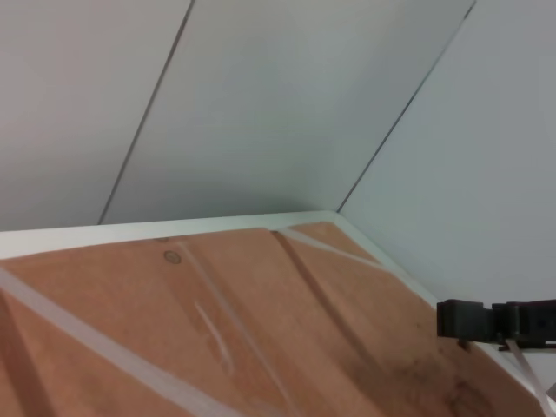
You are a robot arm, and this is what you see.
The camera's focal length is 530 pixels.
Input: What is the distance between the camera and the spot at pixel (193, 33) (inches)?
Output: 22.5 in
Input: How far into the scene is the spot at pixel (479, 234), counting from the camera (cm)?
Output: 73.6 cm
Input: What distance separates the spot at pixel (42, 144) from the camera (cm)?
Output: 56.8 cm
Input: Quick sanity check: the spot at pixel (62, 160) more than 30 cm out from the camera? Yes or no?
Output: Yes
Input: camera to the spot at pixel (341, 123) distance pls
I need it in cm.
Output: 76.1 cm
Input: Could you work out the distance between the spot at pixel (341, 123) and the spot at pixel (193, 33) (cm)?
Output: 27.3 cm
